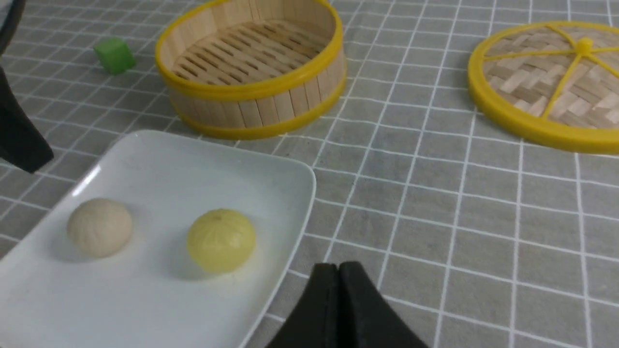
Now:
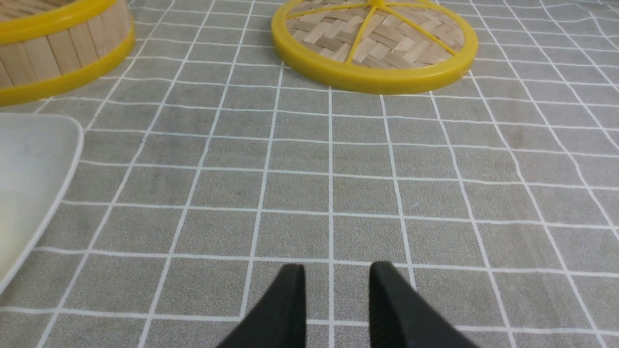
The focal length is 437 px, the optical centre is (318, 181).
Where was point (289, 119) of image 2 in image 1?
[479, 173]
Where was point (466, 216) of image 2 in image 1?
out of view
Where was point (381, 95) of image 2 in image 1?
[576, 154]
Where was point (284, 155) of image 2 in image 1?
[472, 213]
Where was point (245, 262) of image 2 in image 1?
[436, 314]
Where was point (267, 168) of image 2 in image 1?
[456, 224]
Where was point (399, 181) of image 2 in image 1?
[587, 257]
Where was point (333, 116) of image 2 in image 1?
[523, 174]
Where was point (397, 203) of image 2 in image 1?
[583, 282]
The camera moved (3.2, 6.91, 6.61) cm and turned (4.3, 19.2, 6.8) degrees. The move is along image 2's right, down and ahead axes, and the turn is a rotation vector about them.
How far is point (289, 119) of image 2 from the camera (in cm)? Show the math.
Same point in image 1: (479, 173)
Lens distortion: small
Without the rotation = (479, 173) rotated by (-4.3, -19.2, -6.8) degrees = (326, 196)
Disparity in y = 196 - 119 = 77 px
Pixels from centre = 196 - 181 = 15 px
Depth = (focal length · move down - pixels from centre · move ahead) / disparity = (437 · 6.91 - 15 · 6.61) / 77 = (3019.67 - 99.15) / 77 = 2920.52 / 77 = 37.9 cm
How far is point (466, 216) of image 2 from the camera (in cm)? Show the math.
Same point in image 1: out of view, so can't triangulate
Depth by eye ≈ 30.1 cm
